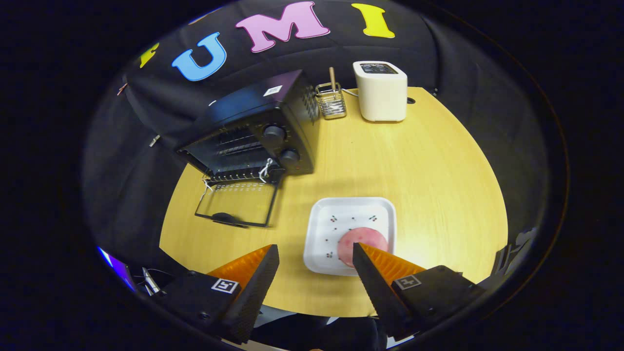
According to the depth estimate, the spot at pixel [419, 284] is 5.5 centimeters from the camera.
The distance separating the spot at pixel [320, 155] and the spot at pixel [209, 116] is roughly 30.0 centimeters.
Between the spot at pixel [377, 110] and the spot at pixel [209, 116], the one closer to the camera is the spot at pixel [209, 116].
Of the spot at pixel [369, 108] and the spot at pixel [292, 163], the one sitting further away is the spot at pixel [369, 108].
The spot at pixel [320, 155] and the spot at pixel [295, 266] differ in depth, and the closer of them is the spot at pixel [295, 266].
